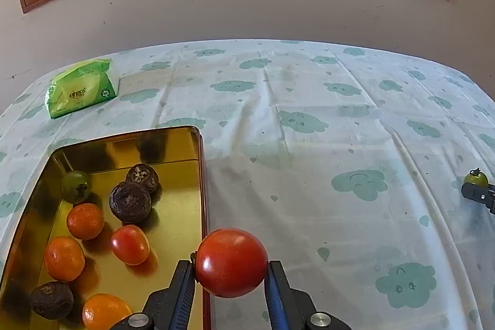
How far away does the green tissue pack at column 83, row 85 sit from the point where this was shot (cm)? 38.7 cm
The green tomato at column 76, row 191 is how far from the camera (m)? 0.249 m
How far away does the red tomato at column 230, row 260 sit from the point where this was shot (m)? 0.109 m
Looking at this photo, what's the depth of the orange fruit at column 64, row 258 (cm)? 19.5 cm
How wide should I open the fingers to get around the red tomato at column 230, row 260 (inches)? 1.2 in
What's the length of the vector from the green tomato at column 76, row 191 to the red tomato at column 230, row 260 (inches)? 8.4 in
